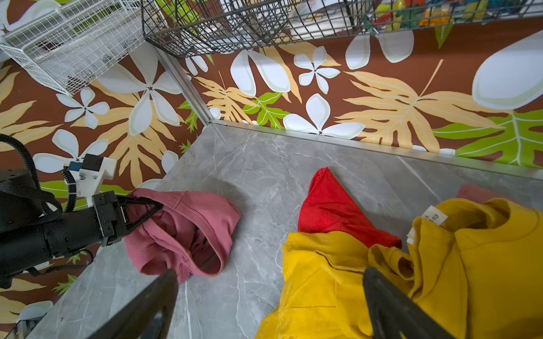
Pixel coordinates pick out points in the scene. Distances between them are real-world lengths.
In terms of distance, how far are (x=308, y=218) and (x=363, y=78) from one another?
26.9cm

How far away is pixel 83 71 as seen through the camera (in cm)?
37.0

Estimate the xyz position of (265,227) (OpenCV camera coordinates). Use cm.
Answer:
(-1.3, 11.6, 41.4)

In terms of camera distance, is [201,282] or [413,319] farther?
[201,282]

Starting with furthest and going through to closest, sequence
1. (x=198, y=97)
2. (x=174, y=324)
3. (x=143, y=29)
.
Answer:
(x=198, y=97) > (x=174, y=324) > (x=143, y=29)

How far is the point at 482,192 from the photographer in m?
0.280

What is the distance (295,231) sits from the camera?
15.34 inches

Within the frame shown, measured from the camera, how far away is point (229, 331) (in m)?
0.328

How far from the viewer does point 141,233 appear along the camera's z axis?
14.09 inches

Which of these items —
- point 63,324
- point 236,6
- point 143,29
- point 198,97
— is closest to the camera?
point 143,29

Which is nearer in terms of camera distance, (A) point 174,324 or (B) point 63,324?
(A) point 174,324

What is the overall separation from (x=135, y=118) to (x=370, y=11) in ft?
2.151

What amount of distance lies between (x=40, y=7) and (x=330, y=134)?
0.700 meters

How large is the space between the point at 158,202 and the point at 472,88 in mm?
558

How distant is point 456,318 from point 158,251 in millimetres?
416

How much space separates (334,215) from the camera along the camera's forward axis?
33.6 cm

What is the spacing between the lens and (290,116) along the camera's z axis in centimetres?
55.9

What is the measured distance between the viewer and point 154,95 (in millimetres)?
628

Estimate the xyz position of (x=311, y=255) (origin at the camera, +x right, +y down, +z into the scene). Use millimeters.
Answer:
(53, 106, 259)

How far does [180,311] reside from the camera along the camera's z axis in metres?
0.371

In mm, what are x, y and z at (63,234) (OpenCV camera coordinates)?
(-295, 87, 273)

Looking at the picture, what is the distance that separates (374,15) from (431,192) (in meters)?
0.299

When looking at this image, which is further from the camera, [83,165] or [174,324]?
[174,324]
